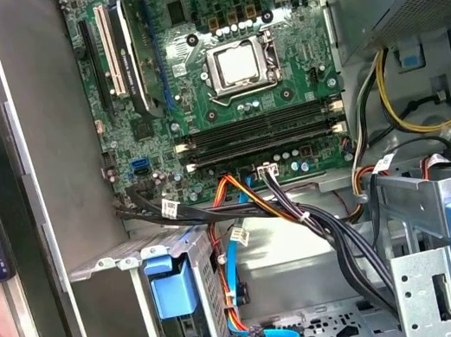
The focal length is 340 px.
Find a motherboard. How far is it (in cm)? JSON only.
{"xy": [207, 87], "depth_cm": 33.5}
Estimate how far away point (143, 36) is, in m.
0.296
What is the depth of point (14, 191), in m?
0.202
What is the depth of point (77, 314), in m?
0.215
